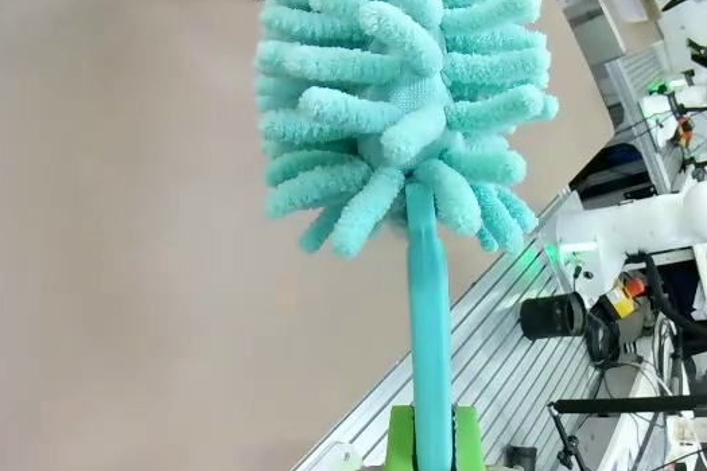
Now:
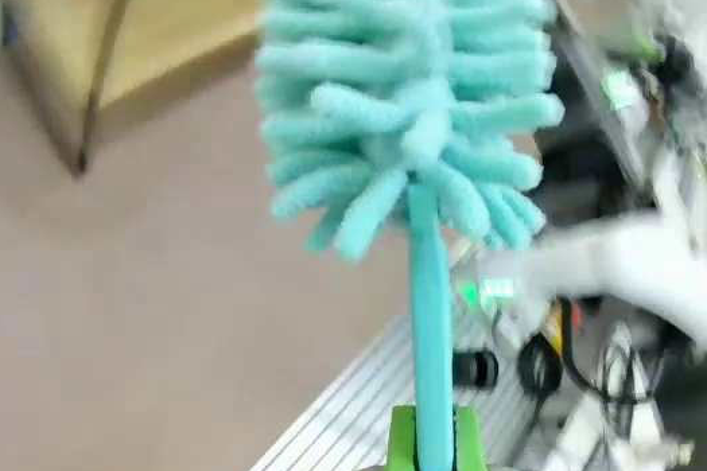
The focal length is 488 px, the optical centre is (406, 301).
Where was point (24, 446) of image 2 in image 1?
[140, 263]
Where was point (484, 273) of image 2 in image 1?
[562, 229]
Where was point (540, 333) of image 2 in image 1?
[603, 301]
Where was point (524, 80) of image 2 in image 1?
moved
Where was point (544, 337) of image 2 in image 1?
[607, 306]
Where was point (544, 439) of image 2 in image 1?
hidden
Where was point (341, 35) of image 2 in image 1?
moved
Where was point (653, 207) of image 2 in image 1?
hidden
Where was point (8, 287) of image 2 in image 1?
[162, 74]
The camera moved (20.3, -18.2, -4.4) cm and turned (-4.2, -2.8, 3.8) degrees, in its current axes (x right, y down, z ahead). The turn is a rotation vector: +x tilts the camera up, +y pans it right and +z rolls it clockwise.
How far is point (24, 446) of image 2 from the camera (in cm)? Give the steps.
In image 1: (140, 263)
Lens distortion: too large to triangulate
Depth by eye ≈ 36.4 cm
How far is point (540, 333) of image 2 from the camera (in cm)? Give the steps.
In image 1: (603, 301)
Lens distortion: too large to triangulate
Depth by eye ≈ 109.4 cm
